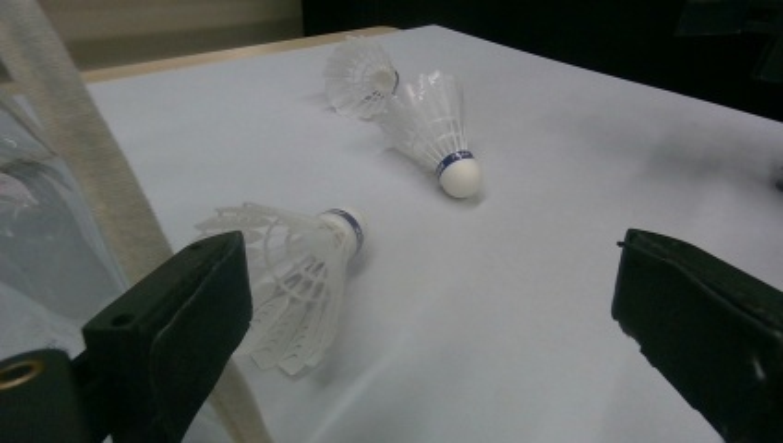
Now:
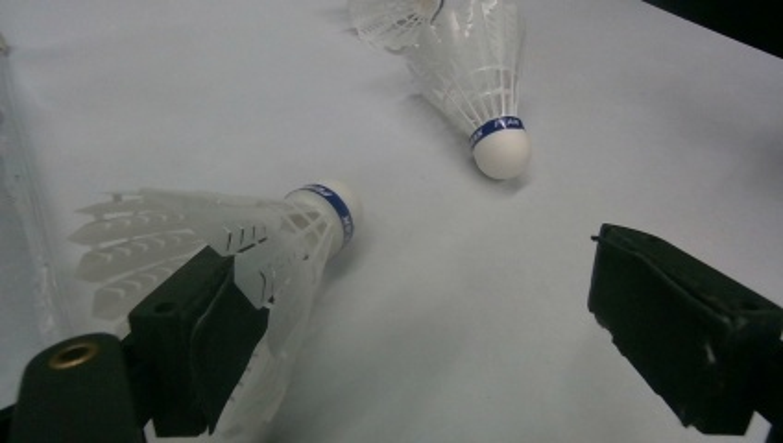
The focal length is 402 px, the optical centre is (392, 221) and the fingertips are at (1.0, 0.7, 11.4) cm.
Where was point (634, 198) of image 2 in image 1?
[569, 200]
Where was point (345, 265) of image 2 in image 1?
[359, 267]
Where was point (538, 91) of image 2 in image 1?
[480, 135]
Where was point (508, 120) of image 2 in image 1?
[462, 153]
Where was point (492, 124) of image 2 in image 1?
[450, 157]
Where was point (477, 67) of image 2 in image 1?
[432, 119]
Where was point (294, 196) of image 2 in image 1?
[321, 216]
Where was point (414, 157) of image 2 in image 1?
[396, 191]
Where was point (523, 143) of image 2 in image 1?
[476, 168]
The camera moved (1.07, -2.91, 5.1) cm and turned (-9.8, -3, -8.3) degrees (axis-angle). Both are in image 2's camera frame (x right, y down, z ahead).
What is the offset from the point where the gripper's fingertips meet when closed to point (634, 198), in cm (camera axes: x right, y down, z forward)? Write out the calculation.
Same point in image 1: (569, 200)
Lens distortion: small
Without the rotation = (569, 200) rotated by (9.8, 3, 8.3) degrees = (605, 157)
Disparity in y = 157 - 198 = -41 px
Pixels from centre = 157 - 221 = -64 px
Depth = (focal length * move down - pixels from centre * move ahead) / disparity = (402 * (-2.91) - (-64) * 5.1) / (-41) = (-1169.82 - (-326.4)) / (-41) = -843.42 / (-41) = 20.6 cm
Right of the camera = (x - centre x) * depth / focal length = (634 - 392) * 20.6 / 402 = 12.4 cm
Down from the camera = (y - centre y) * depth / focal length = (198 - 221) * 20.6 / 402 = -1.2 cm
Offset = (right, down, depth) - fingertips = (12.4, -1.2, 20.6) - (1.0, 0.7, 11.4) = (11.4, -1.9, 9.2) cm
If I closed now, would that point be between the fingertips? no
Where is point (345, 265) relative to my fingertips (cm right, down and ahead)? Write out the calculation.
Same point in image 1: (359, 267)
Lens distortion: small
Without the rotation = (359, 267) rotated by (9.8, 3, 8.3) degrees = (379, 195)
Disparity in y = 195 - 265 = -70 px
Pixels from centre = 195 - 221 = -26 px
Depth = (focal length * move down - pixels from centre * move ahead) / disparity = (402 * (-2.91) - (-26) * 5.1) / (-70) = (-1169.82 - (-132.6)) / (-70) = -1037.22 / (-70) = 14.8 cm
Right of the camera = (x - centre x) * depth / focal length = (345 - 392) * 14.8 / 402 = -1.7 cm
Down from the camera = (y - centre y) * depth / focal length = (265 - 221) * 14.8 / 402 = 1.6 cm
Offset = (right, down, depth) - fingertips = (-1.7, 1.6, 14.8) - (1.0, 0.7, 11.4) = (-2.7, 0.9, 3.4) cm
If I closed now, would that point be between the fingertips? no
